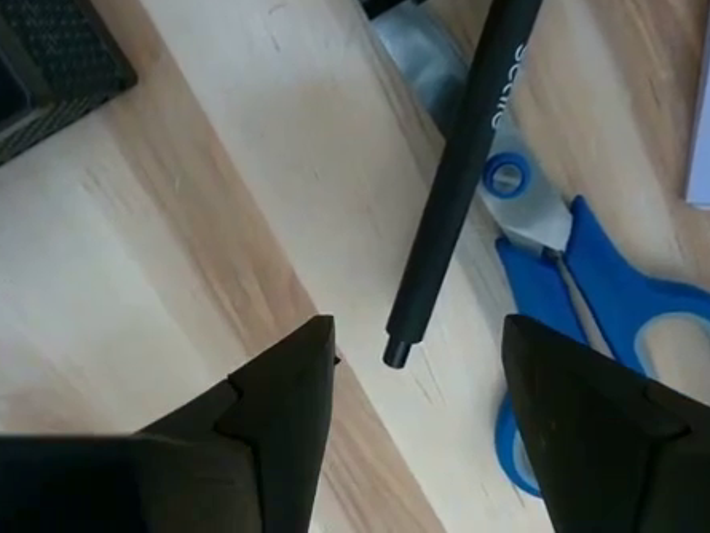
end effector to the blue scissors @ (554,243) axial: 2.8 cm.
gripper-frame in-plane gripper move to the blue scissors @ (554,243): Right 3.5 cm and up 1.2 cm.
